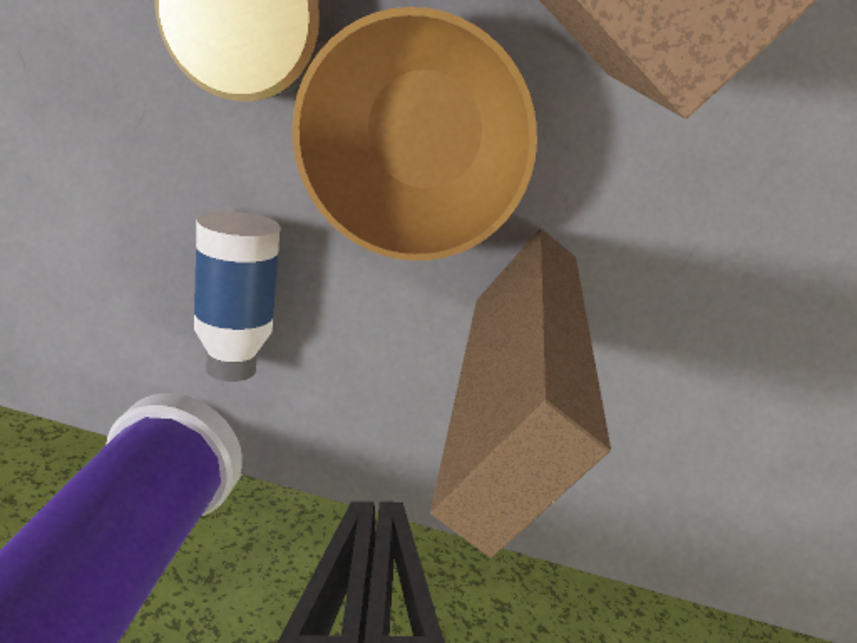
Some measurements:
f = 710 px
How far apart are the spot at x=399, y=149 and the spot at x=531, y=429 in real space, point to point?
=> About 225 mm
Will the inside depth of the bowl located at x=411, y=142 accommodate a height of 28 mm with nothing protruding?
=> Yes
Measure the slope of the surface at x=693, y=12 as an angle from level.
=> About 0 deg
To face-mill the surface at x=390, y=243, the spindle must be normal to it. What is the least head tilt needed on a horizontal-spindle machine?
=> About 11 deg
